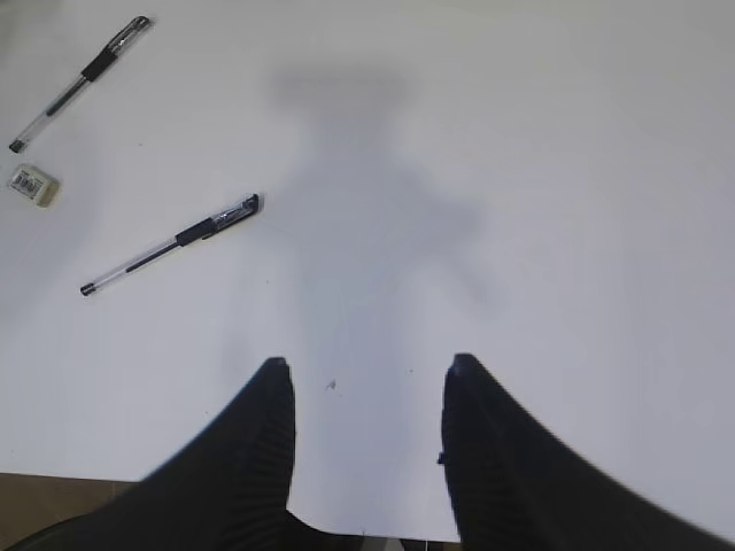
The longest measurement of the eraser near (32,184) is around 3.5 centimeters.
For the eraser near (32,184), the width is 2.4 centimeters.
